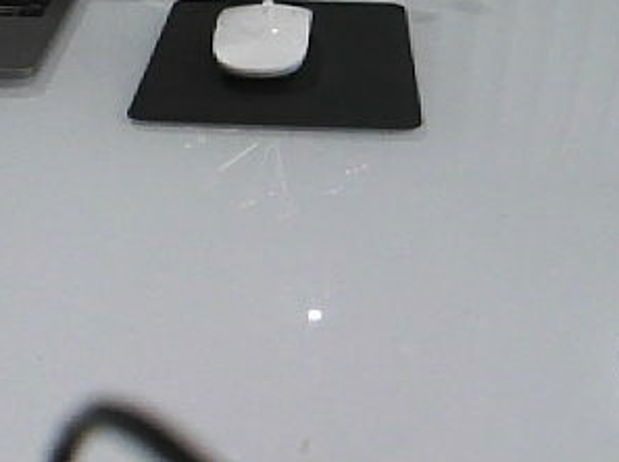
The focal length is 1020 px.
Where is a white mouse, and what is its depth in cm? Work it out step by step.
Pixel: (261, 38)
Endpoints: (213, 34), (306, 43)
Span in pixels = sqrt((306 - 213)^2 + (43 - 34)^2) = 93 px
Actual span ≈ 5.7 cm
Distance from the camera = focal length * actual span / span in pixels = 1020 * 5.7 / 93 = 62.5 cm
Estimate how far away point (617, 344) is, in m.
0.395
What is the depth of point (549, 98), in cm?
59.0
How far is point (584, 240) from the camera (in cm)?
46.0
